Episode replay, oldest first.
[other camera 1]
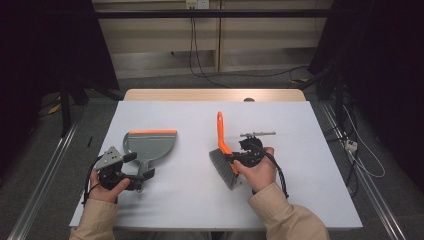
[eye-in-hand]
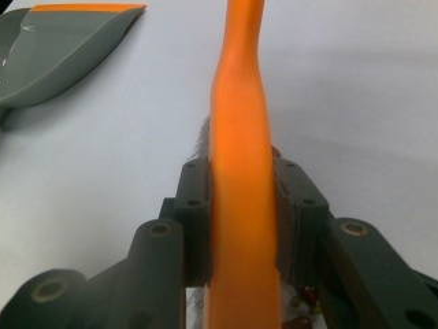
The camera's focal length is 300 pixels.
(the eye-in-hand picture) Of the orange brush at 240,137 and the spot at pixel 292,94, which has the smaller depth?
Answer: the orange brush at 240,137
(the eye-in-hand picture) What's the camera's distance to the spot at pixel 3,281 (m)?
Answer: approximately 0.196 meters
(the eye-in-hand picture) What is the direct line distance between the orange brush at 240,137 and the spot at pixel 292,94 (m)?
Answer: approximately 0.107 meters
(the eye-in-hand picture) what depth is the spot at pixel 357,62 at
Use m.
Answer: approximately 0.171 meters
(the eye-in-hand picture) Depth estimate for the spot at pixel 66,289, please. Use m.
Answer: approximately 0.056 meters
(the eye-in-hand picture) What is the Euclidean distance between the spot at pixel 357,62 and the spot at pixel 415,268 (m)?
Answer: approximately 0.112 meters
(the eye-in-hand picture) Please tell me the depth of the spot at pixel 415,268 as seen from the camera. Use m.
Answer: approximately 0.123 meters
